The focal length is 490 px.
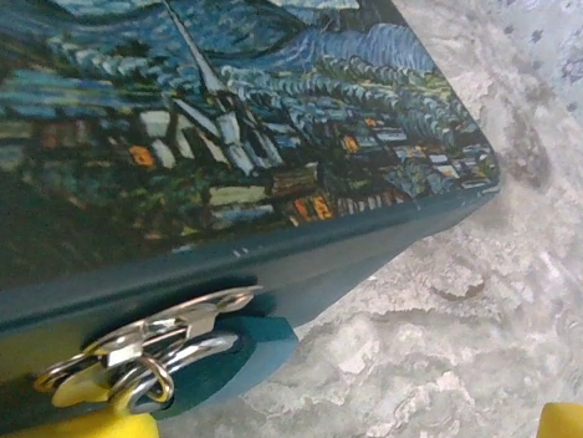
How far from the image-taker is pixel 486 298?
0.215 meters

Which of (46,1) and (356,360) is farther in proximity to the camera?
(356,360)

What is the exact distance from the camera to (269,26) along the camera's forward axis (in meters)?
0.077

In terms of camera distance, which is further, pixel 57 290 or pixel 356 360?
pixel 356 360

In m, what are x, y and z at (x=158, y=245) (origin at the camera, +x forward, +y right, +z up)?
(0.049, -0.013, -0.003)

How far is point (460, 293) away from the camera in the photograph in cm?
20.6

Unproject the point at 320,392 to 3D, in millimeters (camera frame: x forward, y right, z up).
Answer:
(140, 8, -51)

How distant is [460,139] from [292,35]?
3.4 cm

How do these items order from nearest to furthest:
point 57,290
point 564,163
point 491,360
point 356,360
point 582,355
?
point 57,290 → point 356,360 → point 491,360 → point 582,355 → point 564,163

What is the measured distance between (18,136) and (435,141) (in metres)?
0.061

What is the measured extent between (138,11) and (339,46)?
0.033 metres

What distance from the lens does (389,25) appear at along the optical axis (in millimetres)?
98

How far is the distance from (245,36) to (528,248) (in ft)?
0.798

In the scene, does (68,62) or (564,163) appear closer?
(68,62)

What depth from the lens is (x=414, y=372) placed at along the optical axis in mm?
164

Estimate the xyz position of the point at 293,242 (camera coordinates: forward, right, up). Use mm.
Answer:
(58, 0, -3)

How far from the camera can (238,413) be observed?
12.4 centimetres

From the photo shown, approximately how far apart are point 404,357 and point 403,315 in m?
0.017

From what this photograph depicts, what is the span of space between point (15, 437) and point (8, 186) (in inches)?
2.03

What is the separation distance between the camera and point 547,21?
1.745 feet

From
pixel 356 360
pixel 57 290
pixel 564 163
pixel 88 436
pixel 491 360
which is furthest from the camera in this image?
pixel 564 163

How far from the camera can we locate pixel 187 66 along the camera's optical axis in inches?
2.52

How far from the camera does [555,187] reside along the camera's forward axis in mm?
343
